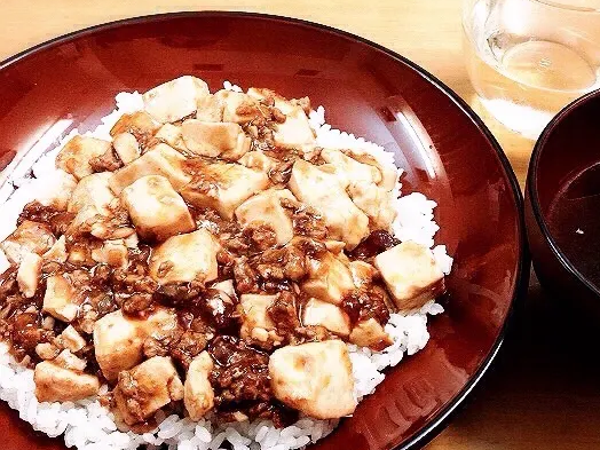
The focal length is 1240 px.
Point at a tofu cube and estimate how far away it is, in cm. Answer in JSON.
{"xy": [314, 379], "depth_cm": 38.9}
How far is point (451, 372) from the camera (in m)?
0.401
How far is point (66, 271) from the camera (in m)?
0.414
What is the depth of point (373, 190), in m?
0.450
